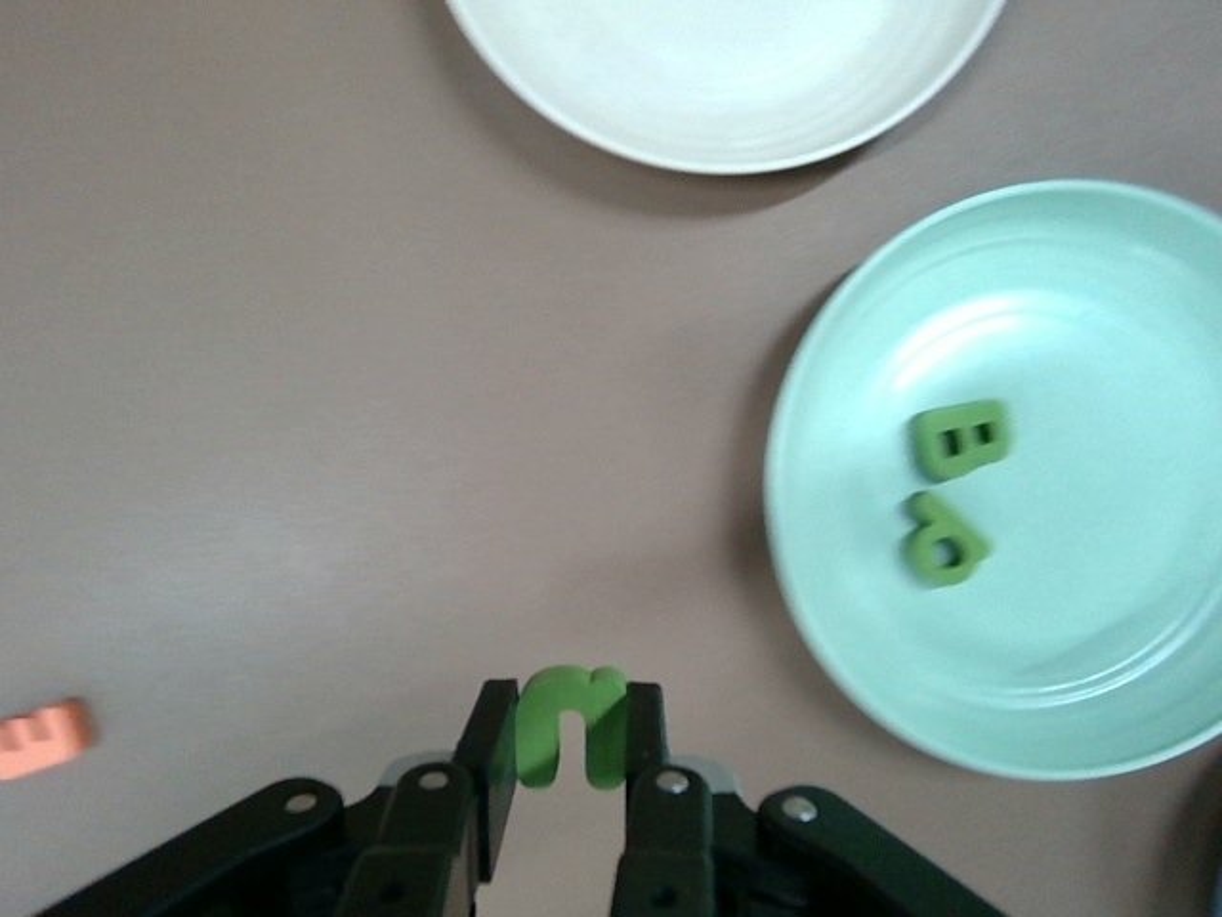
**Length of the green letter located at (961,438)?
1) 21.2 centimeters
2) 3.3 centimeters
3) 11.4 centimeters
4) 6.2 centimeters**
2

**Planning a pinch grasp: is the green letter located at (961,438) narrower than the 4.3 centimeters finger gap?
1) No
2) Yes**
2

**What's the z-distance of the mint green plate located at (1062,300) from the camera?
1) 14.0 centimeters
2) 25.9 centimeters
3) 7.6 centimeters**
2

